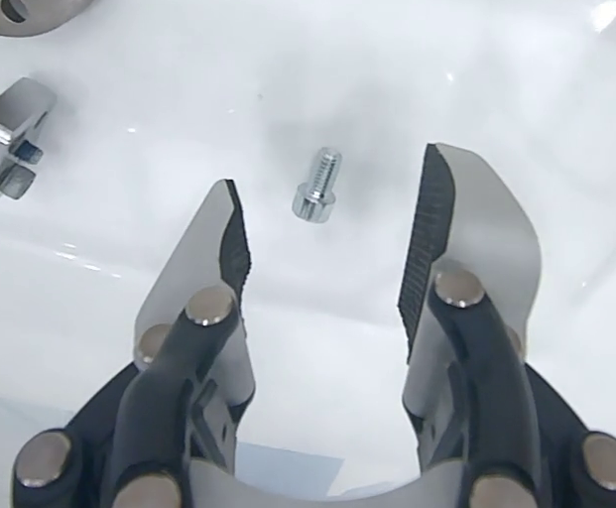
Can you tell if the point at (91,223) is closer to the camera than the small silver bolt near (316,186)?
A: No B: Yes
A
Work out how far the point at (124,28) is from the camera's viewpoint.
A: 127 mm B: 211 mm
A
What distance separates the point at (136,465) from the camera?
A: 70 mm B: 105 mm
A
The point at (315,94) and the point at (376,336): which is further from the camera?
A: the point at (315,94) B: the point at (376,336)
B
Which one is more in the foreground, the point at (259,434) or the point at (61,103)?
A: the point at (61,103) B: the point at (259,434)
A
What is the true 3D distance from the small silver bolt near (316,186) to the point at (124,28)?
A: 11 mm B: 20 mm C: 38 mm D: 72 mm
D
